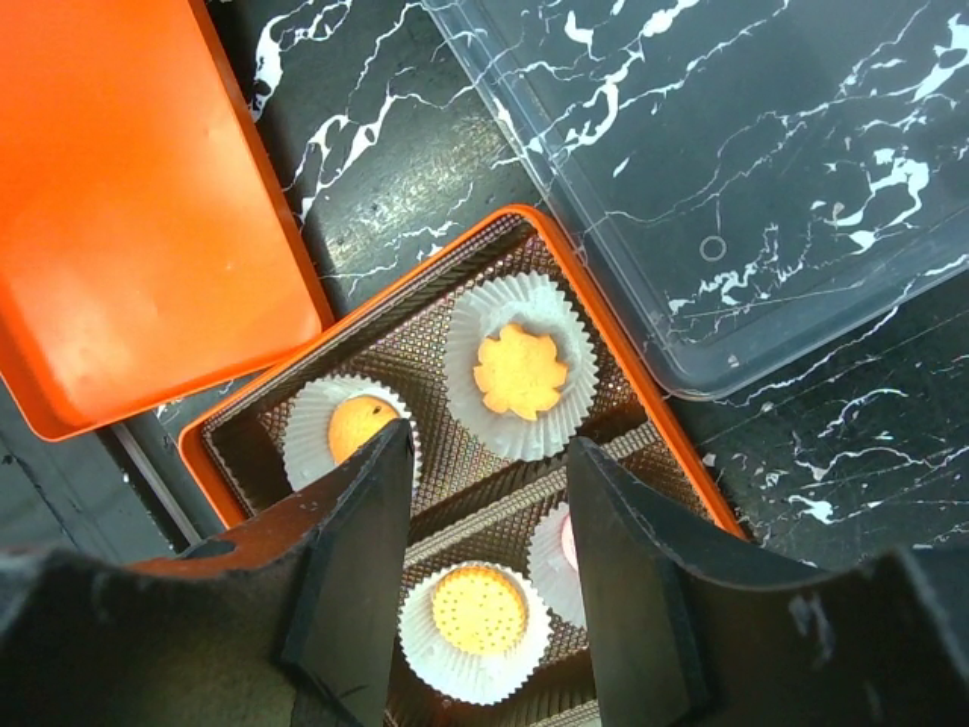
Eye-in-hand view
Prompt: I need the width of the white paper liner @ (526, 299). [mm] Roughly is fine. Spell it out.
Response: sixty-seven millimetres

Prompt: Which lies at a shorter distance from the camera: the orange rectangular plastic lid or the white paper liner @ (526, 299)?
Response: the white paper liner

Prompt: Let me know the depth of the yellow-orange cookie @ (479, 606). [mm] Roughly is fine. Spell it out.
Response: two hundred ninety-five millimetres

